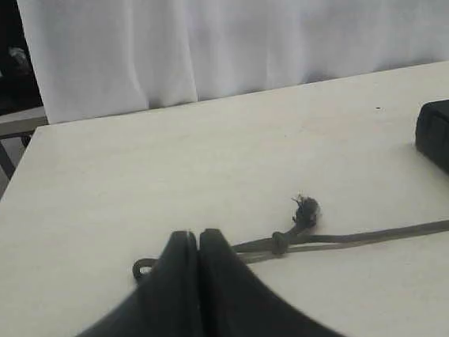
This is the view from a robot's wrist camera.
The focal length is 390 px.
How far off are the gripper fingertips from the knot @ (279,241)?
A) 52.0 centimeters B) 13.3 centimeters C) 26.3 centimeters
C) 26.3 centimeters
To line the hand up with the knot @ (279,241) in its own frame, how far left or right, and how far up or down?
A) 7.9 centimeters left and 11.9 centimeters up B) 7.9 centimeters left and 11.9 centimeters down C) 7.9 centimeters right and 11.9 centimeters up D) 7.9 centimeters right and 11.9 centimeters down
D) 7.9 centimeters right and 11.9 centimeters down
